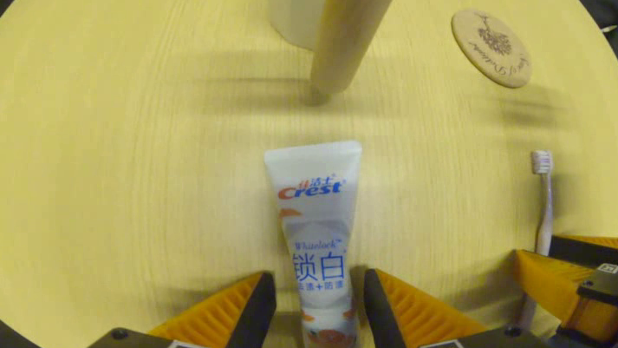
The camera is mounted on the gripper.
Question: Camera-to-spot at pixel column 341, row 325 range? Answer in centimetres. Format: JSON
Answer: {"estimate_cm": 13.2}

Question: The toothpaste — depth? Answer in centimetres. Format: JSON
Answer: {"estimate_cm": 14.0}

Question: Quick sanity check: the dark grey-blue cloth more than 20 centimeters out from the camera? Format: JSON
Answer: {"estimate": null}

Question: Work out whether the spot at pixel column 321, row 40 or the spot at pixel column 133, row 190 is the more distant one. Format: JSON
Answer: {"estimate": "spot at pixel column 133, row 190"}

